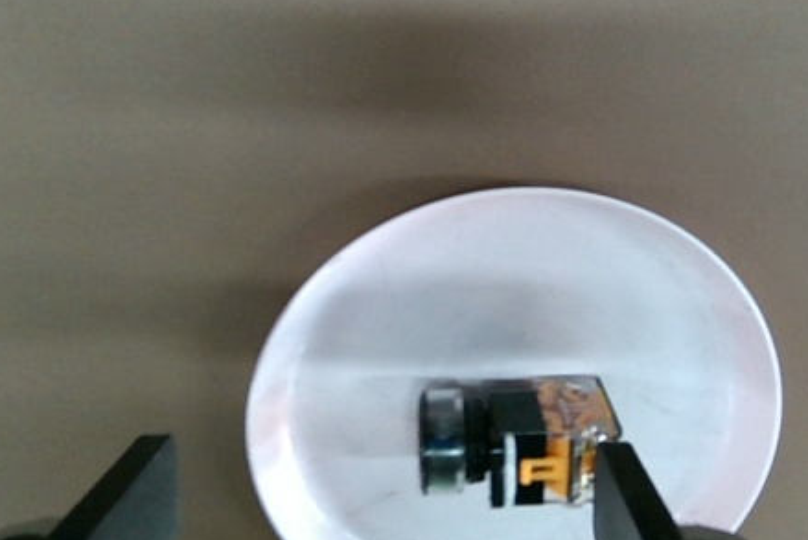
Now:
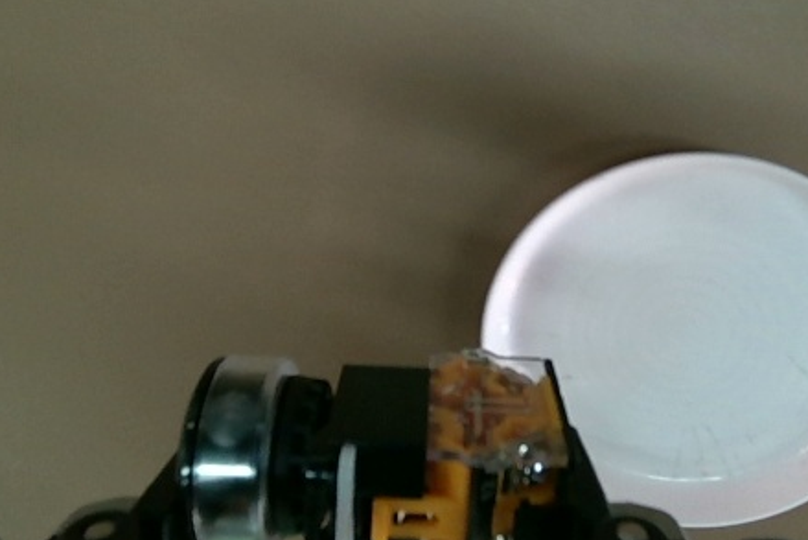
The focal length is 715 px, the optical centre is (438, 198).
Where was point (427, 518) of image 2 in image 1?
moved
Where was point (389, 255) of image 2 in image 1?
[116, 411]
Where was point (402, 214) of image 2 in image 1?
[114, 358]
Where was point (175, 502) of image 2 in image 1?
on the gripper
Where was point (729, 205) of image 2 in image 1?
[516, 243]
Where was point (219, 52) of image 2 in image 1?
out of view
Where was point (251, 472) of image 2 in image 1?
moved
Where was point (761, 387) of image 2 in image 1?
hidden
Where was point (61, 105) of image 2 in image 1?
out of view
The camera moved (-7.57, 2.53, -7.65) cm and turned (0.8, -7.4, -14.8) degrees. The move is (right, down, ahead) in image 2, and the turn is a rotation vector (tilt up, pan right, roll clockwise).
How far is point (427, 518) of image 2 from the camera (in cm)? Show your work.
In image 1: it moved, so can't triangulate
Estimated depth ≈ 11.7 cm
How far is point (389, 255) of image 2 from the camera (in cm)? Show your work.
In image 1: (116, 411)
Lens distortion: small
Corrected for the turn = (116, 411) rotated by (-0.8, 7.4, 14.8) degrees = (178, 337)
Shift in x = 178 - 389 = -211 px
Pixels from centre = 178 - 438 = -260 px
Depth = (focal length · move right - pixels from centre · move ahead) / shift = (715 · (-7.57) - (-260) · (-7.65)) / (-211) = (-5412.55 - 1989) / (-211) = -7401.55 / (-211) = 35.1 cm
